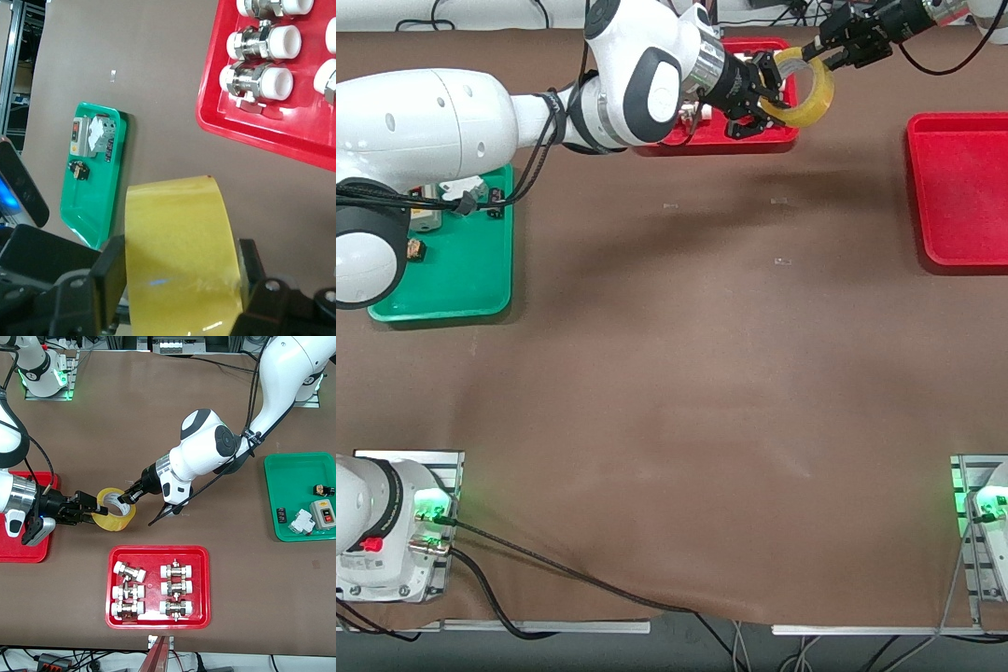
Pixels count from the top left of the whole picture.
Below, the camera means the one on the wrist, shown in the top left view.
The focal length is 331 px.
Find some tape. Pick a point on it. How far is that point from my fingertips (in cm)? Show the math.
Where the fingertips would meet: at (185, 255), depth: about 16.4 cm
Tape: at (180, 244), depth: about 14.6 cm
Ahead = object depth - fingertip depth = 14.6 - 16.4 = -1.8 cm
Right of the fingertips: about -0.1 cm
Down from the fingertips: about -1.2 cm
Distance = sqrt(ahead^2 + right^2 + down^2) = sqrt((-1.8)^2 + (-0.1)^2 + (-1.2)^2) = 2.2 cm
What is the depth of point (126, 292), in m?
0.157
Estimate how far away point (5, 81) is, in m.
1.778
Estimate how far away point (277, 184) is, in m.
0.440
